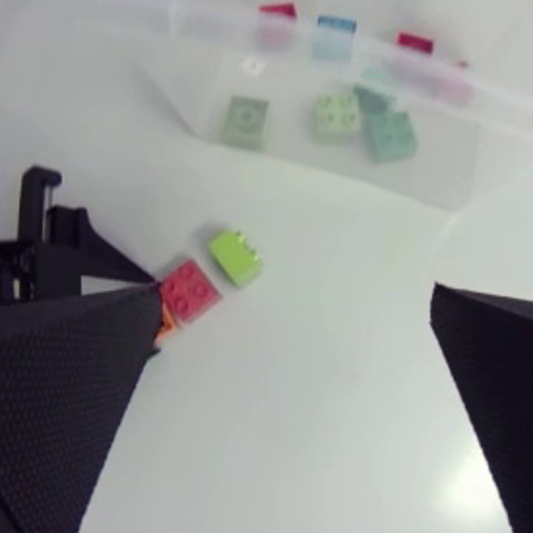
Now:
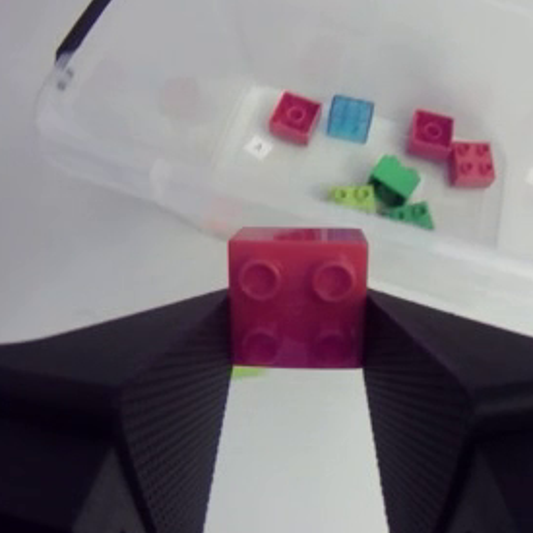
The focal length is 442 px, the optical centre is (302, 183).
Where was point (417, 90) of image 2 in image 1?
[399, 19]
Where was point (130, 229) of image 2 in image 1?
[130, 137]
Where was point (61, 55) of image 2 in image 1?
out of view
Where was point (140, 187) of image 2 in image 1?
[158, 27]
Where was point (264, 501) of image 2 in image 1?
[251, 403]
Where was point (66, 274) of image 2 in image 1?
[65, 181]
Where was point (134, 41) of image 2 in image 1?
out of view
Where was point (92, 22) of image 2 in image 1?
out of view
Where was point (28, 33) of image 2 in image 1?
out of view
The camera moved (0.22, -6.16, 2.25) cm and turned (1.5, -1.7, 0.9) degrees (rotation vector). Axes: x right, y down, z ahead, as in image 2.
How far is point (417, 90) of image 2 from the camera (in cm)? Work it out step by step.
Match in image 1: (399, 19)
Lens distortion: too large to triangulate
Estimated depth ≈ 31.8 cm
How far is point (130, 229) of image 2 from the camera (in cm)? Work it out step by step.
Match in image 1: (130, 137)
Lens distortion: too large to triangulate
Estimated depth ≈ 32.2 cm
